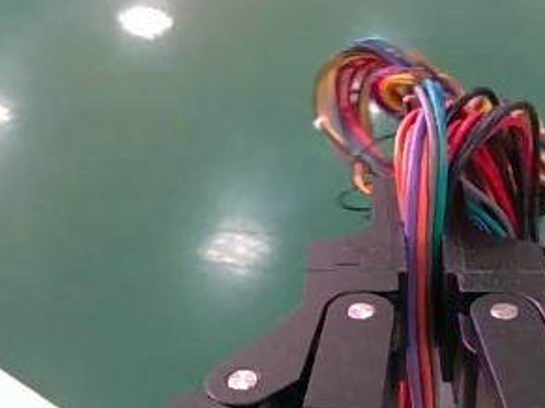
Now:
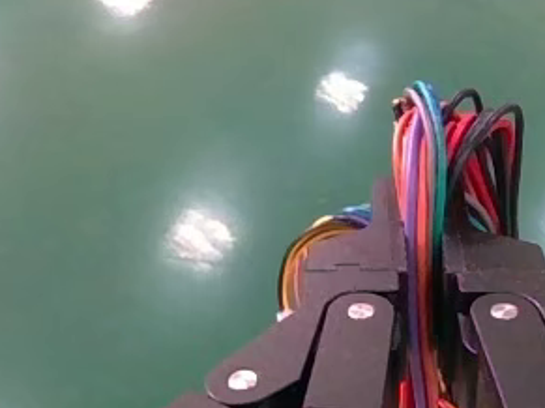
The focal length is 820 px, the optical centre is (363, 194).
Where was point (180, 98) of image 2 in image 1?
[207, 98]
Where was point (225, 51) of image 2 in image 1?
[246, 52]
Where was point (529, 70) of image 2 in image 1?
[539, 47]
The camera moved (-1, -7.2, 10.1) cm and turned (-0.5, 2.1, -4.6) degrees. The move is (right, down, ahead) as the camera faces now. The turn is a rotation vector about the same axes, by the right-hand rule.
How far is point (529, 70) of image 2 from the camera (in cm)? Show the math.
Same point in image 1: (539, 47)
Lens distortion: small
Corrected for the turn = (539, 47) rotated by (0.5, -2.1, 4.6) degrees = (519, 54)
Disparity in y = 54 − 70 = -16 px
Pixels from centre = 54 − 194 = -140 px
Depth = (focal length × move down − pixels from centre × move ahead) ÷ disparity = (820 × (-7.2) − (-140) × 10.1) ÷ (-16) = (-5904 − (-1414)) ÷ (-16) = -4490 ÷ (-16) = 280.6 cm
